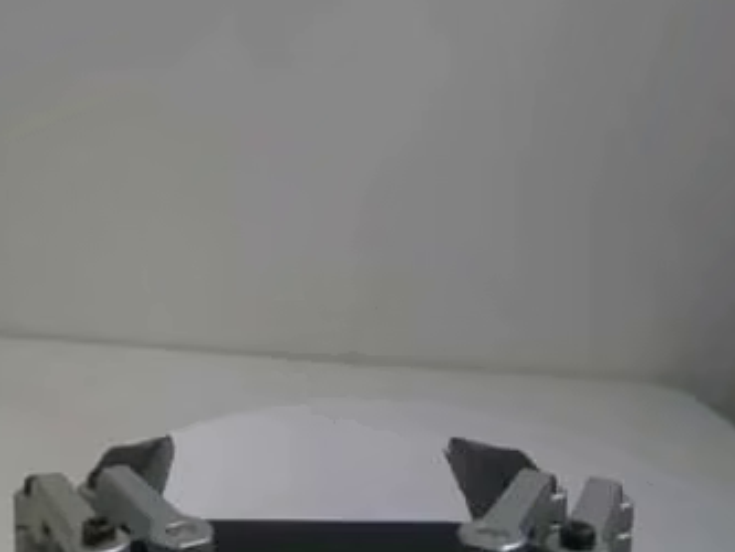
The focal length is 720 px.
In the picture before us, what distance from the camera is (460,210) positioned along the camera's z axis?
60.5cm

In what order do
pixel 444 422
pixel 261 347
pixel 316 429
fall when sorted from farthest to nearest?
pixel 261 347 > pixel 444 422 > pixel 316 429

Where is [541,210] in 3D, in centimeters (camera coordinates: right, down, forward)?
(13.9, -5.3, 60.8)

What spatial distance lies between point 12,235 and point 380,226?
316 mm

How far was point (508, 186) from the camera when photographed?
60.3cm

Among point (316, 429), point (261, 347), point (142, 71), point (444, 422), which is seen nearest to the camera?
point (316, 429)

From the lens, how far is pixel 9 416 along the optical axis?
45.6cm

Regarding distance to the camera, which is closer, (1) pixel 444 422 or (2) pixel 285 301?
(1) pixel 444 422

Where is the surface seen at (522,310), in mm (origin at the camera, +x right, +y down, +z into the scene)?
(127, 29, 627)

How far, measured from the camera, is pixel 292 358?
61.8cm

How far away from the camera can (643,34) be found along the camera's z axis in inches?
22.89

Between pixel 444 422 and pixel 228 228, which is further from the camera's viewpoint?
pixel 228 228

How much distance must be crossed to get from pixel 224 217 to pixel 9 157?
0.189 meters

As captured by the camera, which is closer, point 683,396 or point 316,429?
point 316,429

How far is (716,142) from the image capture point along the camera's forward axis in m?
0.603

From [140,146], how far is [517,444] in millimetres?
371

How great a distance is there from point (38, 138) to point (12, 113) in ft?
0.097

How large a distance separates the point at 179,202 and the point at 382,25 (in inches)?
8.49

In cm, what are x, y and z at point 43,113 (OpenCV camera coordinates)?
(-27.0, -13.5, 57.2)

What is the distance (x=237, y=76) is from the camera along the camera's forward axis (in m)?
0.572

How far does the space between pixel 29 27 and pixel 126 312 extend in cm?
24.8

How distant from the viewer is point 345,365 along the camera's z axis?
0.618 meters

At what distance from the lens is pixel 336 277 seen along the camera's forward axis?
24.11 inches
